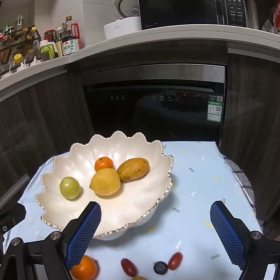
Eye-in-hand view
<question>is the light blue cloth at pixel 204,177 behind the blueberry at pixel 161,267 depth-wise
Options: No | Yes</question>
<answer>Yes</answer>
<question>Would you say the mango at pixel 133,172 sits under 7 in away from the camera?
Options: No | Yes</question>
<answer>No</answer>
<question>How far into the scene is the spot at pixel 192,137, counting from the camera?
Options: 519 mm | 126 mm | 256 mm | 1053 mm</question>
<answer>519 mm</answer>
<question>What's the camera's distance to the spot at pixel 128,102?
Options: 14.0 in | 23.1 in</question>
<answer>23.1 in</answer>
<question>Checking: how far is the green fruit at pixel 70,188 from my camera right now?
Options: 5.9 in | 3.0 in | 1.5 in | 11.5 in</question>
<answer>11.5 in</answer>
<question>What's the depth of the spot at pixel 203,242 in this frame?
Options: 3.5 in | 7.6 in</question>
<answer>7.6 in</answer>
